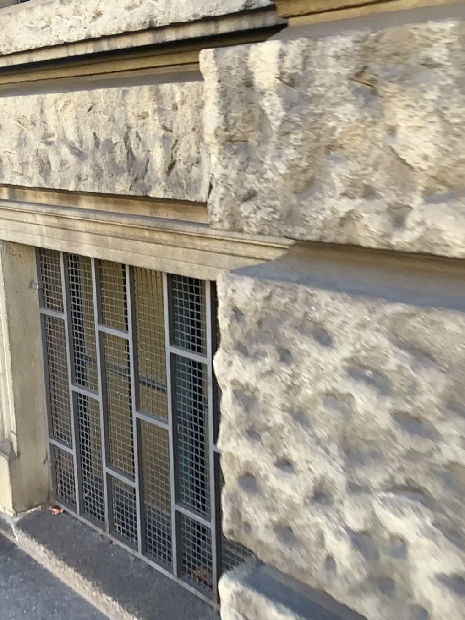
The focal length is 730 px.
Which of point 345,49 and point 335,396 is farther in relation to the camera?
point 335,396

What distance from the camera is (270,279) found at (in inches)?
39.7

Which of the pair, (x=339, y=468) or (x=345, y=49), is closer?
(x=345, y=49)

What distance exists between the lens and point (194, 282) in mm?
2029

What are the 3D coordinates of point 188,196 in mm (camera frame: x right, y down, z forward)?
(-98, -249, 1611)

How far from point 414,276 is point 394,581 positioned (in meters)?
0.39

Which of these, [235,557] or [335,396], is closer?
[335,396]

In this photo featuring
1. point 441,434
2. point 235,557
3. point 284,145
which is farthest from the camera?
point 235,557

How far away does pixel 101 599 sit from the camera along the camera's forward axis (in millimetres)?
2241

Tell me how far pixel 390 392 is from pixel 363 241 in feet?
0.61

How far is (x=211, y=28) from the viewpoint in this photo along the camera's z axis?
144 centimetres

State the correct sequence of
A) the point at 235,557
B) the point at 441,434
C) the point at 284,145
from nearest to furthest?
the point at 441,434 < the point at 284,145 < the point at 235,557

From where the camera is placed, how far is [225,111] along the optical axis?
1.00m

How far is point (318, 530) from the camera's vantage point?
1.02m

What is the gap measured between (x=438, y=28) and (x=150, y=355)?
1528 millimetres

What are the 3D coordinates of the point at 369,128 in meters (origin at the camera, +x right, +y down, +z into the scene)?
(0.16, -0.21, 0.85)

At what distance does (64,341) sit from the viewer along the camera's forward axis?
251cm

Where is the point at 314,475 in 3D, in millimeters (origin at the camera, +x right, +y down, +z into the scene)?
(113, 226, 1002)

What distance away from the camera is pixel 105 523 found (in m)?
2.51

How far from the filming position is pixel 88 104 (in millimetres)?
1823

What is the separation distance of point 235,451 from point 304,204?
41 centimetres

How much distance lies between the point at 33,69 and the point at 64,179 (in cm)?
36

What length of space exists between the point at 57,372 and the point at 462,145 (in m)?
2.04
